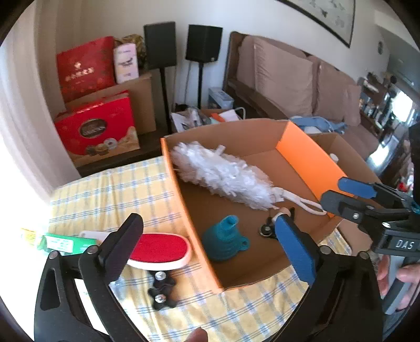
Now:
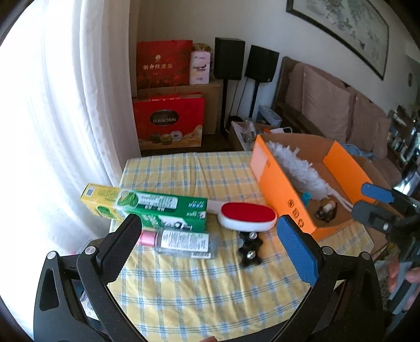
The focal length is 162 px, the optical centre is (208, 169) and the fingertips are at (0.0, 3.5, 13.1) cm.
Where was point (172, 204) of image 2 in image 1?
[69, 248]
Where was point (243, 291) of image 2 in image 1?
[160, 333]
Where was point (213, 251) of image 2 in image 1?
[122, 291]
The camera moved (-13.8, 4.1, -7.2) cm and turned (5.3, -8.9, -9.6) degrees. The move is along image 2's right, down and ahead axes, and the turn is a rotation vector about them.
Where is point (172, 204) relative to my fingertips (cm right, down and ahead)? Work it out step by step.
In image 1: (69, 248)
Lens distortion: too large to triangulate
Estimated depth ≈ 23.8 cm
Right of the camera ≈ -5.5 cm
Down from the camera ≈ 5.3 cm
From the fingertips = (right, down, depth) - fingertips = (-5.5, 5.3, 23.8) - (0.0, 3.5, 13.1) = (-5.5, 1.8, 10.7) cm
Between the fingers? no
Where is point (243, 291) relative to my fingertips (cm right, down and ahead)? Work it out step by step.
In image 1: (160, 333)
Lens distortion: too large to triangulate
Estimated depth ≈ 19.1 cm
Right of the camera ≈ 5.2 cm
Down from the camera ≈ 18.3 cm
From the fingertips = (right, down, depth) - fingertips = (5.2, 18.3, 19.1) - (0.0, 3.5, 13.1) = (5.2, 14.8, 6.0) cm
Between the fingers? no
